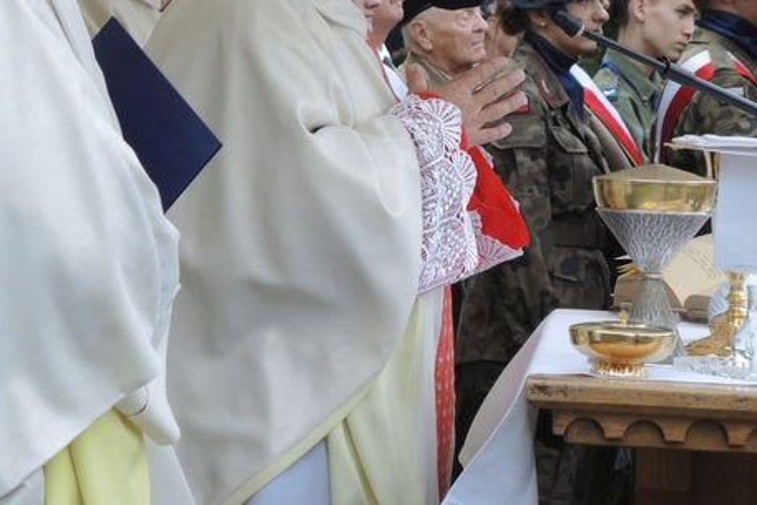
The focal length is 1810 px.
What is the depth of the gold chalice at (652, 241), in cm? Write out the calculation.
Edge pixels: (673, 167), (673, 355)
Physical size ≈ 34.7 cm
Apparent size = 355 - 167 = 188 px
Depth = focal length * physical size / apparent size = 1810 * 34.7 / 188 = 334.1 cm
